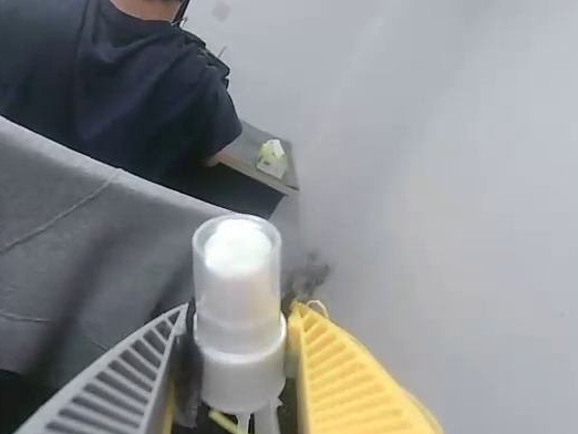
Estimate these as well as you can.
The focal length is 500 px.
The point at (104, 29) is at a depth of ninety-five centimetres.
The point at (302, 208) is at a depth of two hundred thirty centimetres.
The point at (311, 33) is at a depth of two hundred twenty-eight centimetres.
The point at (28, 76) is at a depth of ninety-five centimetres.
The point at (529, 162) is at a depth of one hundred nineteen centimetres.
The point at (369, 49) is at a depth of two hundred thirty-two centimetres.
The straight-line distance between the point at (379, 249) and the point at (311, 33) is one hundred fifteen centimetres.
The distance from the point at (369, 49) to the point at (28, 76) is one hundred sixty-nine centimetres.
